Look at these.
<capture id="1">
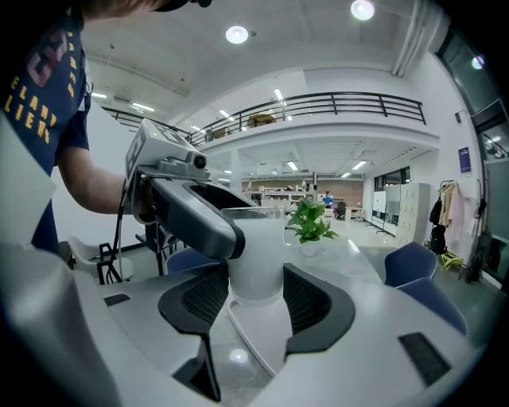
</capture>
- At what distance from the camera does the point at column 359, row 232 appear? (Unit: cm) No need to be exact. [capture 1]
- About 396 cm
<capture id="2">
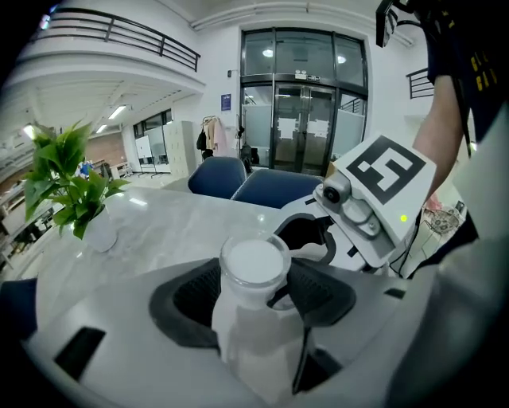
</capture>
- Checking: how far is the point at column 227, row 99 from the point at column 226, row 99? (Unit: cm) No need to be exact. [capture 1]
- About 4 cm
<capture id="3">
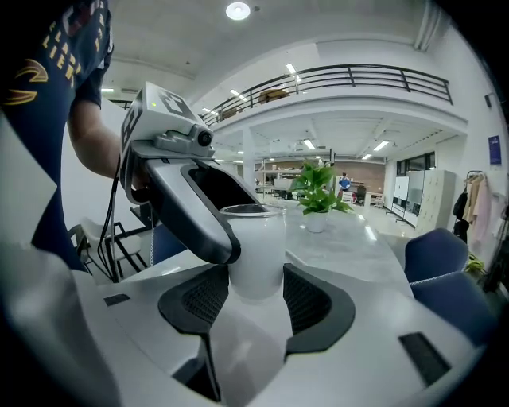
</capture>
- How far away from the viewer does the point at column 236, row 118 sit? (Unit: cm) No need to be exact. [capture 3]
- About 299 cm
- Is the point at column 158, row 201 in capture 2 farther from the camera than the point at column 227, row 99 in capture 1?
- No
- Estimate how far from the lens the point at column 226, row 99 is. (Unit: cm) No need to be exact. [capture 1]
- About 459 cm
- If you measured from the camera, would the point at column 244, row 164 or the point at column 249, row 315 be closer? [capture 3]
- The point at column 249, row 315
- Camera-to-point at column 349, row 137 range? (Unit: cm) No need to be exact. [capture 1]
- About 204 cm
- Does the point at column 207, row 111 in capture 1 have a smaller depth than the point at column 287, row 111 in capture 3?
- No
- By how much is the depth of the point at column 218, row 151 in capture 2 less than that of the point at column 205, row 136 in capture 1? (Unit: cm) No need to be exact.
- 105 cm
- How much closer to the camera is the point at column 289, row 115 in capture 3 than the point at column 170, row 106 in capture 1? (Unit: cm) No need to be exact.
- 193 cm
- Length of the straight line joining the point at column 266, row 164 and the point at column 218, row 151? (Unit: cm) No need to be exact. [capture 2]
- About 146 cm
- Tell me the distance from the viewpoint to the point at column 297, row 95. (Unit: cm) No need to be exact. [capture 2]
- About 251 cm
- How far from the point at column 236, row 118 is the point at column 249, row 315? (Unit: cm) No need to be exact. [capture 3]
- About 391 cm
